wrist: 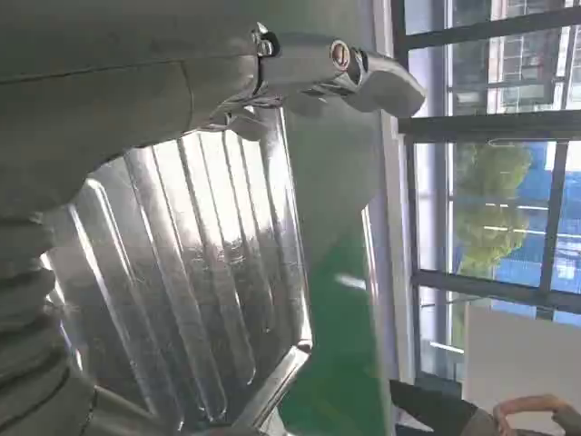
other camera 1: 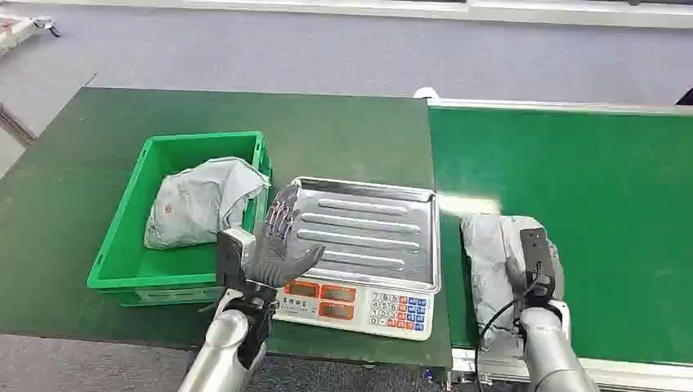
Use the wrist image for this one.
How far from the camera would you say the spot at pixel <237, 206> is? 317 mm
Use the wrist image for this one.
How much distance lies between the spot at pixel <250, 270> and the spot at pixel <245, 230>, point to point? 35 mm
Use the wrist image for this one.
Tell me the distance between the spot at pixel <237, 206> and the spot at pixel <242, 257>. 43 mm
